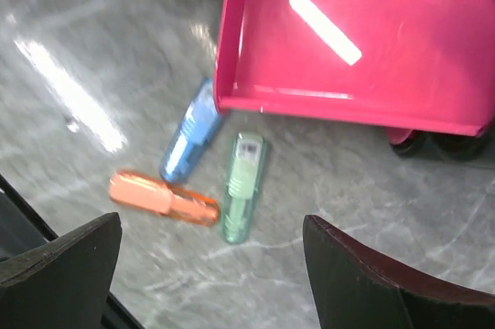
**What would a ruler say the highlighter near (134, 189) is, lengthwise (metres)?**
0.087 metres

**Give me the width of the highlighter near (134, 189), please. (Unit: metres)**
0.023 metres

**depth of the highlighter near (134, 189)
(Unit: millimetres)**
276 millimetres

